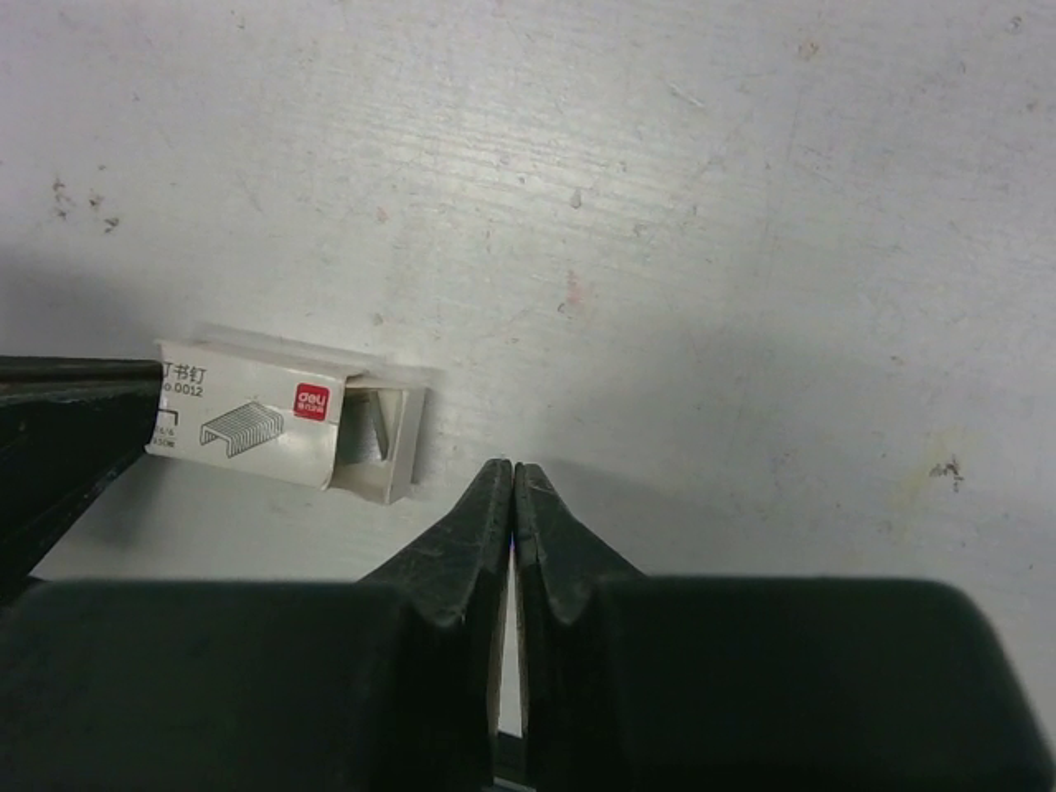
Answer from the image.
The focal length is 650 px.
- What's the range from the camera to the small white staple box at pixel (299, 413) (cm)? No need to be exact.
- ~16 centimeters.
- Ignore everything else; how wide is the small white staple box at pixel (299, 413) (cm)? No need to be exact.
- ~4 centimeters.
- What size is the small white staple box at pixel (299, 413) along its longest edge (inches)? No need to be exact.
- ~3 inches.
